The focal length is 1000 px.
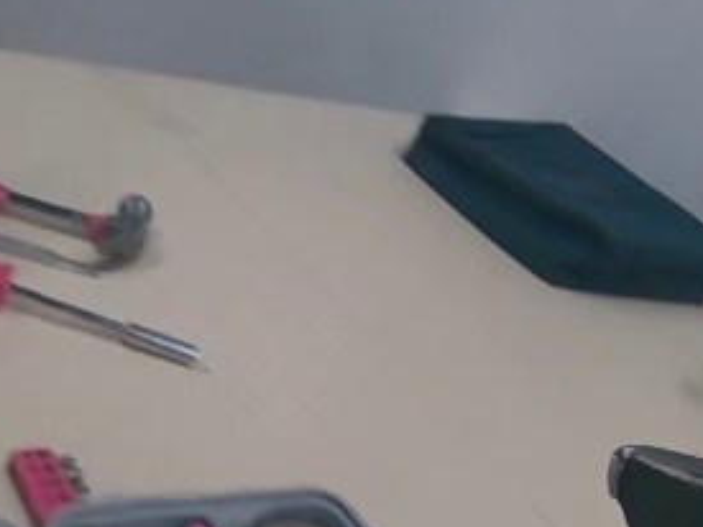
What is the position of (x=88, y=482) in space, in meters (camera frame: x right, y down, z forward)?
(-0.098, 0.081, 0.366)

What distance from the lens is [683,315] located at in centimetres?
81.9

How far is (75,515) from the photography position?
0.317m

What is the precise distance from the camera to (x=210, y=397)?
45.2 centimetres

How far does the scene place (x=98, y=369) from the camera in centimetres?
43.8

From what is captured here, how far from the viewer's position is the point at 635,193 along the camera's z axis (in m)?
0.905

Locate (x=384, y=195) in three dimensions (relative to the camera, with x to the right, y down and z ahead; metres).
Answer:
(0.023, -0.052, 0.805)

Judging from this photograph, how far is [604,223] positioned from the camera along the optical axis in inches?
30.42

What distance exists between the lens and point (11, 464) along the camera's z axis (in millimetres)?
351

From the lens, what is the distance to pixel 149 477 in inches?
15.14

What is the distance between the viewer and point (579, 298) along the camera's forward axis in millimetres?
766

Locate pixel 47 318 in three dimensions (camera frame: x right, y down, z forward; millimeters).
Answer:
(-141, 24, 456)
